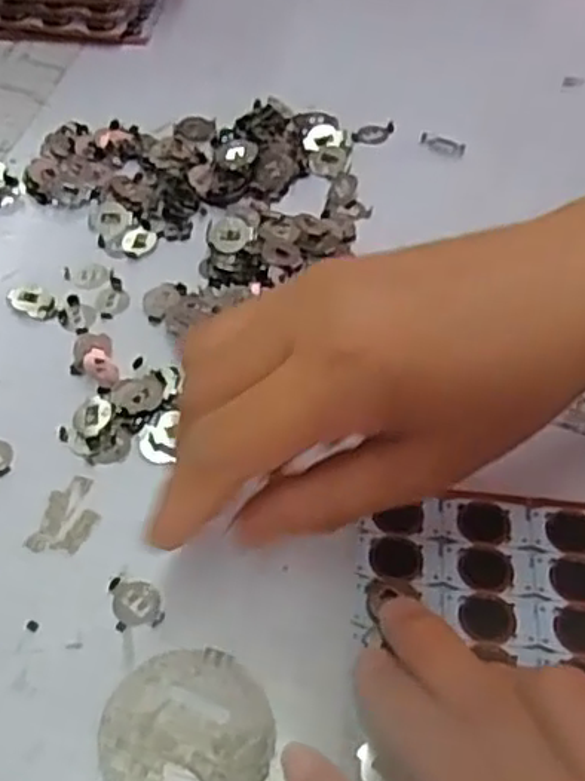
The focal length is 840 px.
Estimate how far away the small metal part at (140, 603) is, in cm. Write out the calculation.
Edge pixels: (111, 603), (162, 603)
Physical size: about 1.8 cm
Apparent size = 162 - 111 = 51 px
Depth = focal length * physical size / apparent size = 840 * 1.8 / 51 = 29.6 cm
